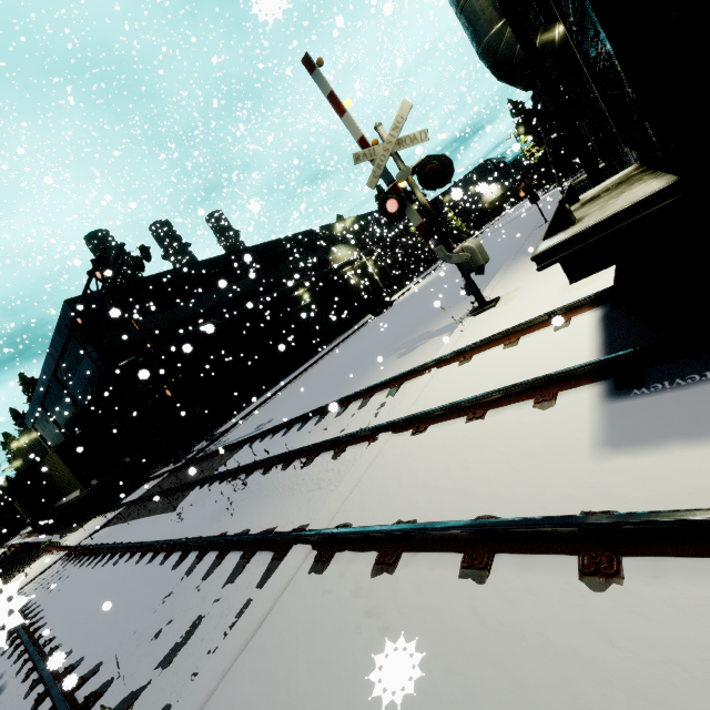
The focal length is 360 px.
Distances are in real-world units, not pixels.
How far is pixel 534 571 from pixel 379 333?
59.3 feet

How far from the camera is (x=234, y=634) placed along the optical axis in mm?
3193

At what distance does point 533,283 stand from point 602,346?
5040mm

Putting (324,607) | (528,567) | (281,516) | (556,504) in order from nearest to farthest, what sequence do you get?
(528,567) → (556,504) → (324,607) → (281,516)

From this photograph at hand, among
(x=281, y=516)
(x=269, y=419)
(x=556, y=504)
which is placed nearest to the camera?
(x=556, y=504)

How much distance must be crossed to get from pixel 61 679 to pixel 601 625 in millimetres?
6352

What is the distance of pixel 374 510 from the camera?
3.71 metres

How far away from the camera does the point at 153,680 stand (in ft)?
11.4

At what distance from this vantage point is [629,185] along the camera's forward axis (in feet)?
10.5

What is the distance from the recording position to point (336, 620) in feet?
8.78

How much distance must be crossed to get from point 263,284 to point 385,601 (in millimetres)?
30430

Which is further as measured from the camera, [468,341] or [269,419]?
[269,419]

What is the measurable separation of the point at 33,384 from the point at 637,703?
187 ft

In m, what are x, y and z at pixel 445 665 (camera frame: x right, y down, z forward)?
(0.49, 1.70, 1.94)

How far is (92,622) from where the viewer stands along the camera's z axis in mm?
5832

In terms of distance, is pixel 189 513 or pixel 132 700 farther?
pixel 189 513

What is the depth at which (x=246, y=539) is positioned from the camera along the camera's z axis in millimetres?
4605

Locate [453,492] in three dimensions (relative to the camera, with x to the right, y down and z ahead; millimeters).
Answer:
(893, 1247, 3230)

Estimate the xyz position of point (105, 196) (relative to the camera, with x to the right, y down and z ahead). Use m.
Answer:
(-6.89, -4.37, 9.82)

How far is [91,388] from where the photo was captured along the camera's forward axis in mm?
20172

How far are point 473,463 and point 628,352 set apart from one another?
5.66 feet

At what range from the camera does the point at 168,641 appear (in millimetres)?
3955

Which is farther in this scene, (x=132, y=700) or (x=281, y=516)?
(x=281, y=516)
